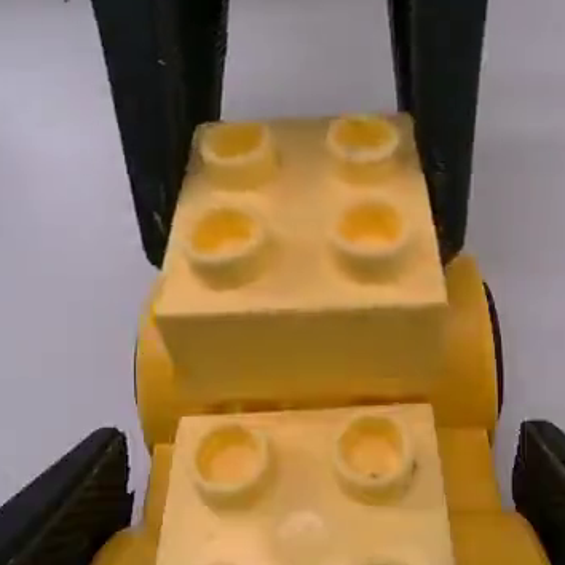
### Compute the distance between the fingertips and the yellow block at (299,508).
The yellow block at (299,508) lies roughly 24 mm from the fingertips.

